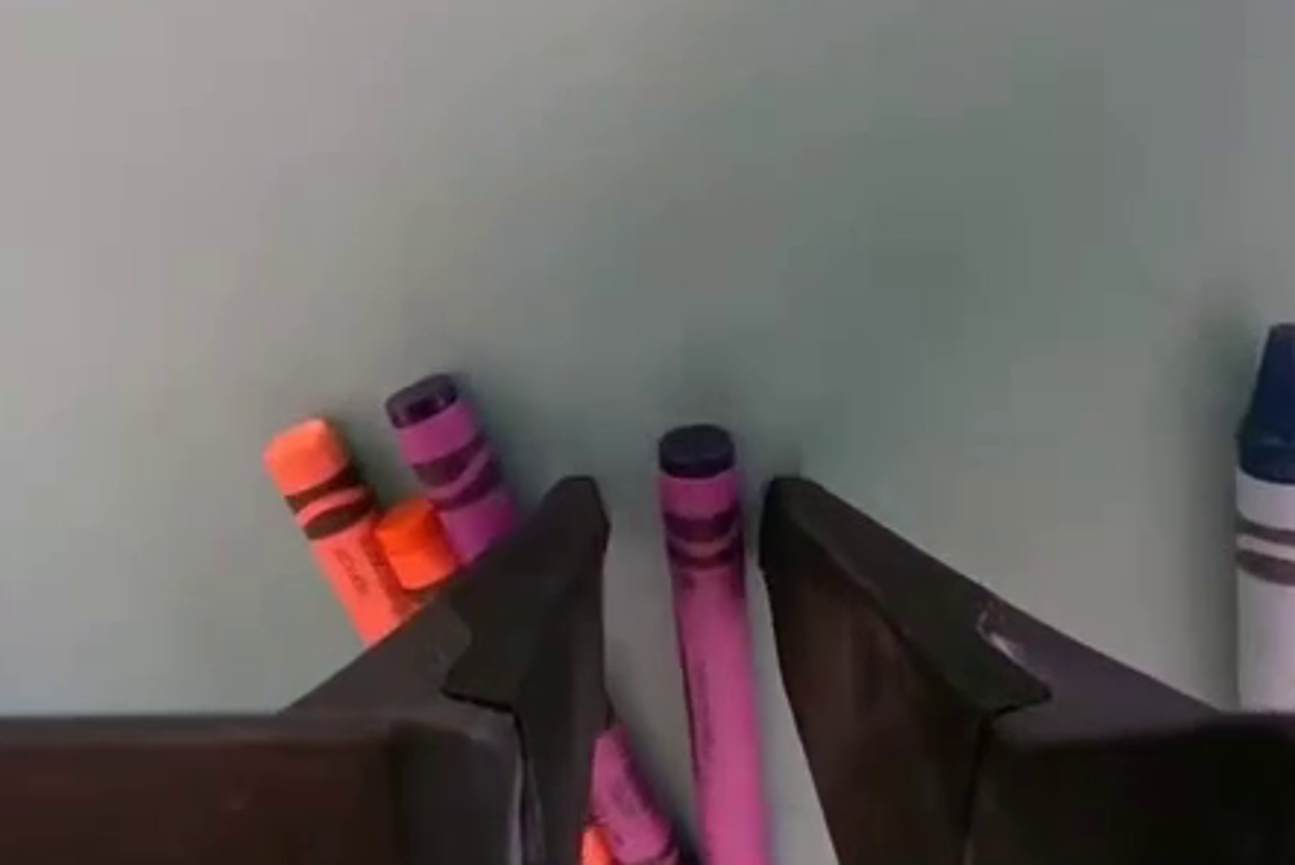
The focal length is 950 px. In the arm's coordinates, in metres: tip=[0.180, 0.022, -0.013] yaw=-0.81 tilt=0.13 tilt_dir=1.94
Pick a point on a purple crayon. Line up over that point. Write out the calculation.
Purple crayon: at (704, 617)
Spot straight below the gripper: (685, 528)
Offset right in the image ≈ 0.002 m
Offset up in the image ≈ -0.003 m
Image right, in the arm's axes = (cos(yaw), sin(yaw)) = (cos(-0.81), sin(-0.81)) = (0.689, -0.724)
Image up, in the arm's axes = (-sin(yaw), cos(yaw)) = (0.724, 0.689)
Move = offset right · image right + offset up · image up = 0.002 · (0.689, -0.724) + (-0.003) · (0.724, 0.689) = (-0.001, -0.004) m
Target = tip + move = (0.180, 0.022) + (-0.001, -0.004) = (0.179, 0.018) m
Distance to move = √((-0.001)² + (-0.004)²) = 0.004 m
Lined up already (within 0.02 m)? 0.004 < 0.02, so yes
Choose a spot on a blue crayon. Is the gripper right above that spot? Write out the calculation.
Blue crayon: at (1290, 514)
Spot straight below the gripper: (685, 528)
Offset right in the image ≈ 0.056 m
Offset up in the image ≈ 0.011 m
Image right, in the arm's axes = (cos(yaw), sin(yaw)) = (cos(-0.81), sin(-0.81)) = (0.689, -0.724)
Image up, in the arm's axes = (-sin(yaw), cos(yaw)) = (0.724, 0.689)
Move = offset right · image right + offset up · image up = 0.056 · (0.689, -0.724) + 0.011 · (0.724, 0.689) = (0.047, -0.033) m
Target = tip + move = (0.180, 0.022) + (0.047, -0.033) = (0.227, -0.011) m
Distance to move = √(0.047² + (-0.033)²) = 0.057 m
Lined up (within 0.02 m)? 0.057 ≥ 0.02, so no
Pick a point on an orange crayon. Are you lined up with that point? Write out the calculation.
Orange crayon: at (332, 529)
Spot straight below the gripper: (685, 528)
Offset right in the image ≈ -0.036 m
Offset up in the image ≈ 0.005 m
Image right, in the arm's axes = (cos(yaw), sin(yaw)) = (cos(-0.81), sin(-0.81)) = (0.689, -0.724)
Image up, in the arm's axes = (-sin(yaw), cos(yaw)) = (0.724, 0.689)
Move = offset right · image right + offset up · image up = -0.036 · (0.689, -0.724) + 0.005 · (0.724, 0.689) = (-0.021, 0.030) m
Target = tip + move = (0.180, 0.022) + (-0.021, 0.030) = (0.159, 0.052) m
Distance to move = √((-0.021)² + 0.030²) = 0.037 m
Lined up (within 0.02 m)? 0.037 ≥ 0.02, so no
